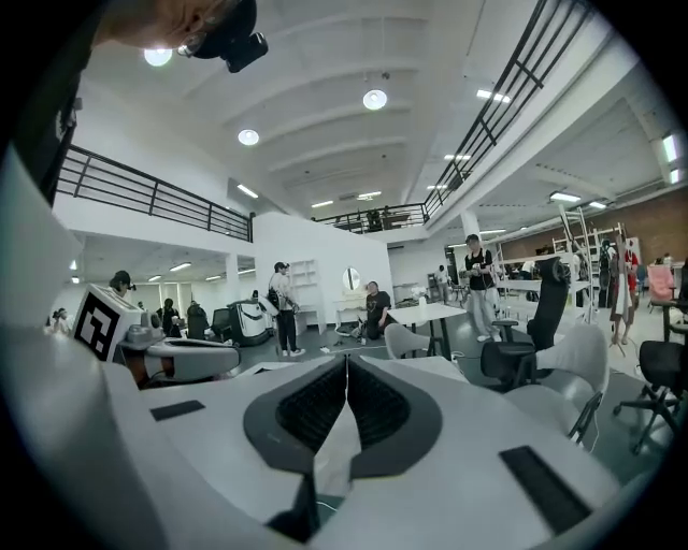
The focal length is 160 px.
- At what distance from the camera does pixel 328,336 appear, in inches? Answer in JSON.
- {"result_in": 140.8}
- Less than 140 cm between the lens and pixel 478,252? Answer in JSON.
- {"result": false}
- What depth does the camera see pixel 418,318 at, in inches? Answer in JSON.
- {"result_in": 57.0}
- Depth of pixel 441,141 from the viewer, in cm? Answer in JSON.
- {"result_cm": 427.5}
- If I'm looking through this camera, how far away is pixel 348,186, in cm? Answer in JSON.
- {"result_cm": 764.1}
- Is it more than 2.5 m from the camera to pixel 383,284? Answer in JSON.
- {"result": true}
